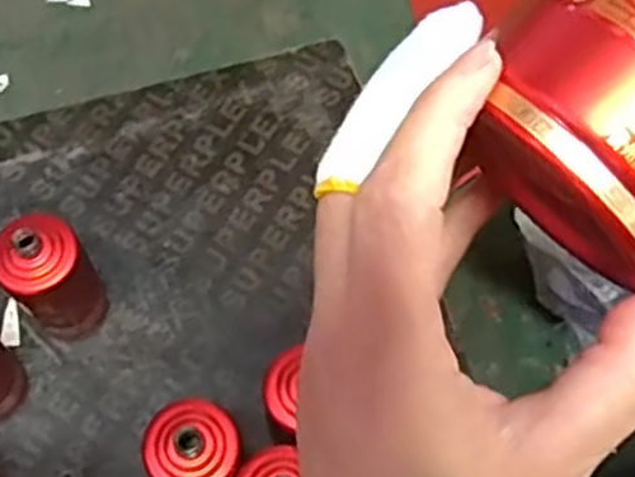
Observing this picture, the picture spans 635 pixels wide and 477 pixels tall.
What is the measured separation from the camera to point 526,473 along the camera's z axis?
0.680ft

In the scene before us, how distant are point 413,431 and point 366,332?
0.98 inches

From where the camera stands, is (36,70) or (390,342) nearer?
(390,342)

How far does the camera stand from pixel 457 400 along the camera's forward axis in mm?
200

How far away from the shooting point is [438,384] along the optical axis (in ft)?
0.645

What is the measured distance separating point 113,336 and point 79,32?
514 mm

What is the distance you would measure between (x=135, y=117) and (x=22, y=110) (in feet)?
0.736

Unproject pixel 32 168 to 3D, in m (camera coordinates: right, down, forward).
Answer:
(-0.341, -0.084, 0.983)

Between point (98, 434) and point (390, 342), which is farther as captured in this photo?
point (98, 434)

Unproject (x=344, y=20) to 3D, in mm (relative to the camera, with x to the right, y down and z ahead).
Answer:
(39, -314, 1226)

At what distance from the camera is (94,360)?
2.926 ft

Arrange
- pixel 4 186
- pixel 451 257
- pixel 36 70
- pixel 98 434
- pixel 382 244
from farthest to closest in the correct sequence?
pixel 36 70 → pixel 4 186 → pixel 98 434 → pixel 451 257 → pixel 382 244

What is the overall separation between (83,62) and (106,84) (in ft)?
0.157

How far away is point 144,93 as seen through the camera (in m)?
1.020

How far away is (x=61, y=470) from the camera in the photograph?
842mm

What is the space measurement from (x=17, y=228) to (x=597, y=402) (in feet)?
2.110

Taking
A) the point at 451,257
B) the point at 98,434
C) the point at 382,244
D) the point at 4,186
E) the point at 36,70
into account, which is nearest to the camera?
the point at 382,244

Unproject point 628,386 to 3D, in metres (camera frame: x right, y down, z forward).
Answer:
(0.075, 0.036, 0.211)

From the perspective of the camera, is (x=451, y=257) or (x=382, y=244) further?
(x=451, y=257)

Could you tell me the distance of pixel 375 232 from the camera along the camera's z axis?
19.1 centimetres

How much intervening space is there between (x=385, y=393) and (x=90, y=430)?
0.729 meters

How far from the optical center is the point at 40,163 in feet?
3.238

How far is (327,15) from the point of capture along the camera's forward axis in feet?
4.023
